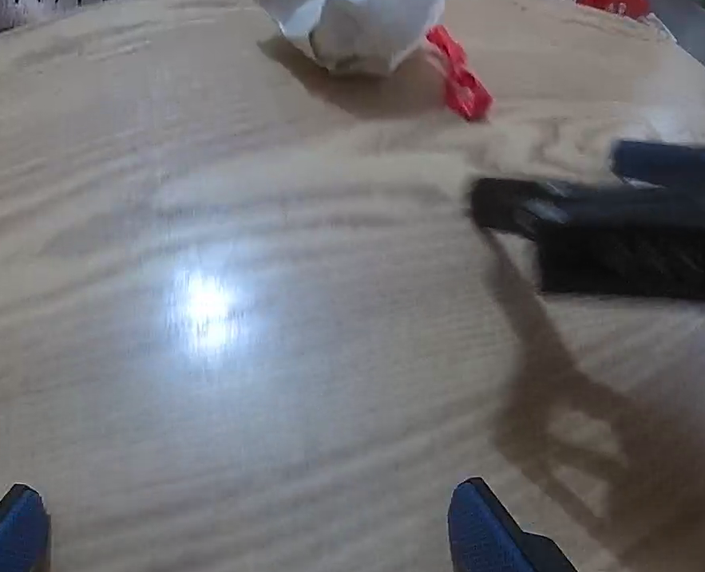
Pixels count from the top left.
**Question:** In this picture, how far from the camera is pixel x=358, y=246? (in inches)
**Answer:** About 6.2 in.

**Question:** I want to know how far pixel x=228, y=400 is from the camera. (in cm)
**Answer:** It's about 12.2 cm away.

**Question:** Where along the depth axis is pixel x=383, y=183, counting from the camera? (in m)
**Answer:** 0.178 m or so.

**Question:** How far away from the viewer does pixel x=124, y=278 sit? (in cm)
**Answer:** 13.7 cm, roughly.

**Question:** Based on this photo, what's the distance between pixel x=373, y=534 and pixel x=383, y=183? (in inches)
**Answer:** approx 4.7 in

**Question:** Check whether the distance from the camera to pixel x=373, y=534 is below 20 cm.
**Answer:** yes

